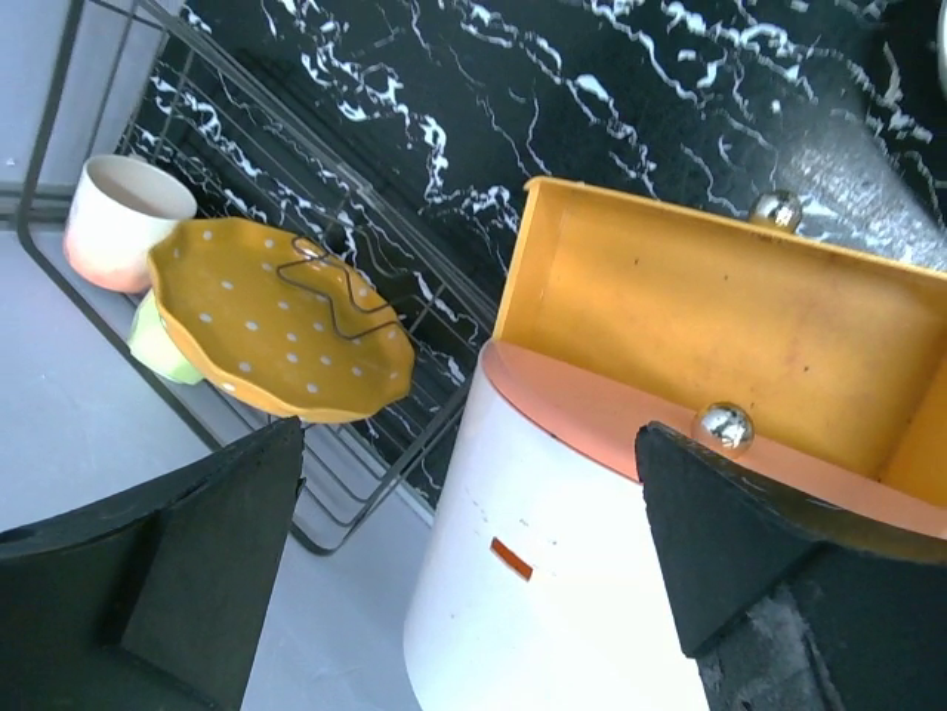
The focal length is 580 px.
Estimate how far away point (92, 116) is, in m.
0.51
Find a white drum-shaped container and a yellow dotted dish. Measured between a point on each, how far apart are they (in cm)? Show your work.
White drum-shaped container: at (540, 611), depth ≈ 22.3 cm
Yellow dotted dish: at (255, 332), depth ≈ 38.6 cm
Offset in the image plane ≈ 20.8 cm
Depth offset = 38.6 - 22.3 = 16.3 cm
Straight-line distance = sqrt(offset in the image plane^2 + depth offset^2) = sqrt(20.8^2 + 16.3^2) = 26.4 cm
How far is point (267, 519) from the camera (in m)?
0.12
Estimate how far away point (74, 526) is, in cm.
7.8
